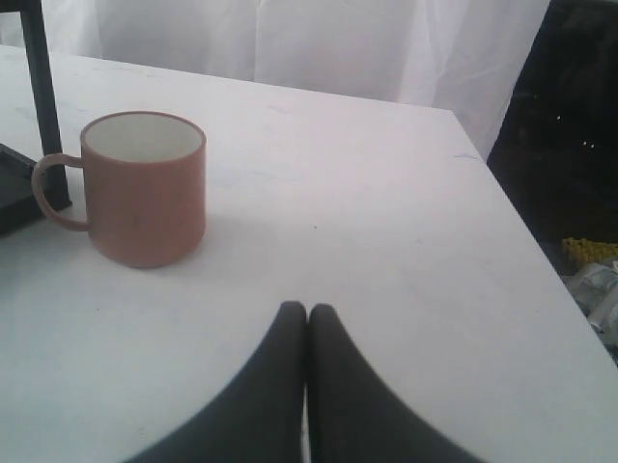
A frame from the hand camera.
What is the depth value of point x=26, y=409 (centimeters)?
approximately 26.2 cm
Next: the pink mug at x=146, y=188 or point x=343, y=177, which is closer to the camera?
the pink mug at x=146, y=188
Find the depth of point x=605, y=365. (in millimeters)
approximately 349 mm
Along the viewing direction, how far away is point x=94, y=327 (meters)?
approximately 0.313 m
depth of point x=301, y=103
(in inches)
approximately 27.0 in
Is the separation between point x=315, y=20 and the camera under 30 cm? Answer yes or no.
no
